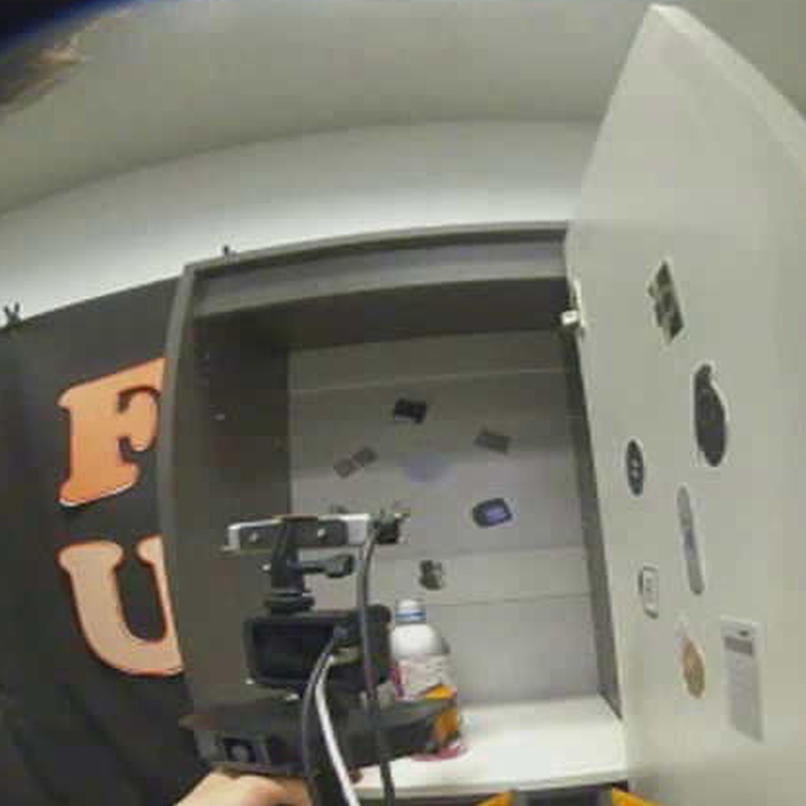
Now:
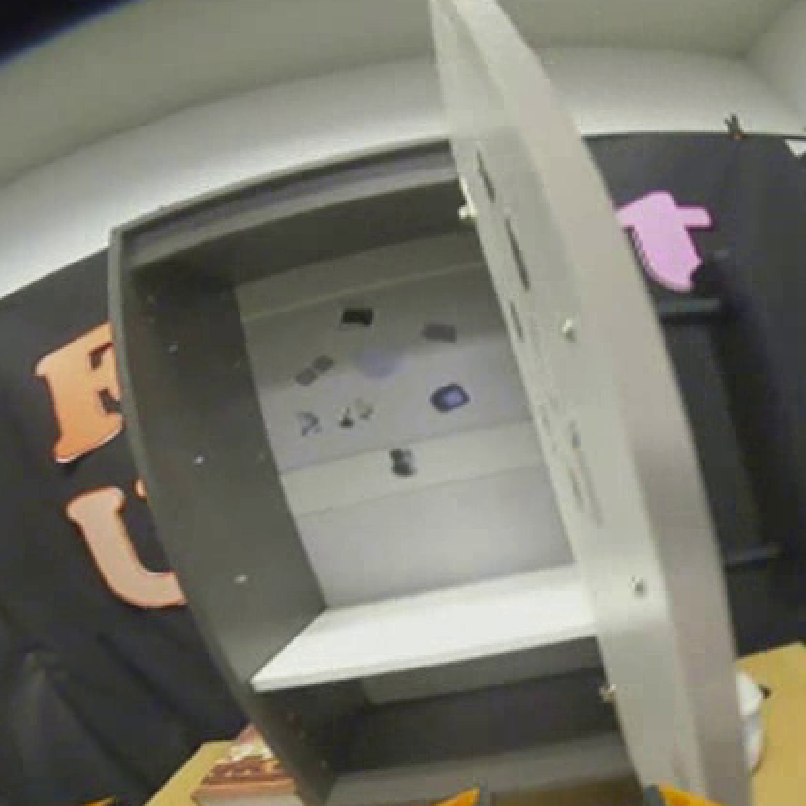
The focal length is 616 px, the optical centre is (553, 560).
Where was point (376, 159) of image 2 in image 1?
[467, 239]
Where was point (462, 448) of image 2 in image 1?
[495, 568]
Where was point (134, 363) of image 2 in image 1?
[179, 414]
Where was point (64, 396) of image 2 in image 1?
[84, 434]
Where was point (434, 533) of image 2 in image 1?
[451, 651]
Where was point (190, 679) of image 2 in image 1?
[153, 748]
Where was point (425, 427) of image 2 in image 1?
[461, 540]
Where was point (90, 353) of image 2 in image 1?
[119, 394]
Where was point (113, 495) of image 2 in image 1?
[112, 550]
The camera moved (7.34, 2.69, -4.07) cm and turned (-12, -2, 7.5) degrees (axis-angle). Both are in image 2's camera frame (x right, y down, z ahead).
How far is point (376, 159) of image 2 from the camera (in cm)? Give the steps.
In image 1: (467, 239)
Lens distortion: too large to triangulate
Depth ≈ 49.6 cm
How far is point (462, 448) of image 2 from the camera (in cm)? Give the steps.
In image 1: (495, 568)
Lens distortion: too large to triangulate
Depth ≈ 88.5 cm
